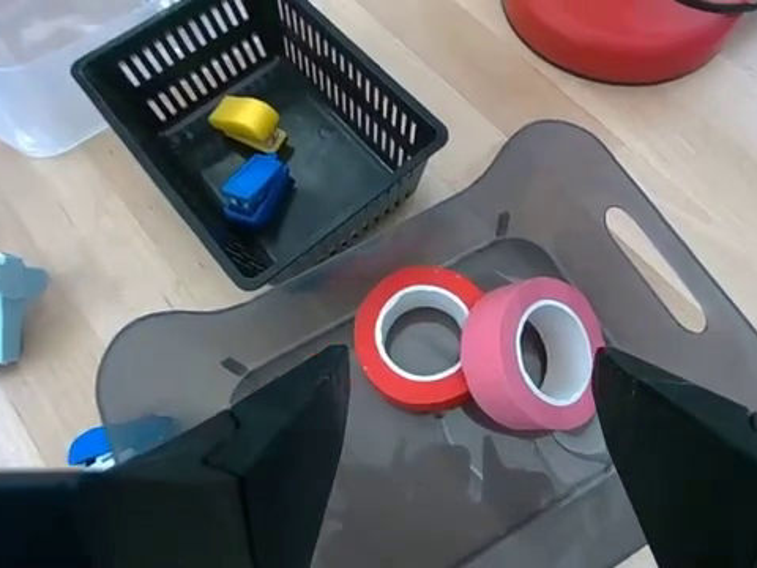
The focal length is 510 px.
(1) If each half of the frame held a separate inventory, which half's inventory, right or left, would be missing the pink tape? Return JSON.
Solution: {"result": "left"}
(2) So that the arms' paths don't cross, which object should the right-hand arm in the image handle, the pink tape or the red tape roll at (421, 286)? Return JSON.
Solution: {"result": "the pink tape"}
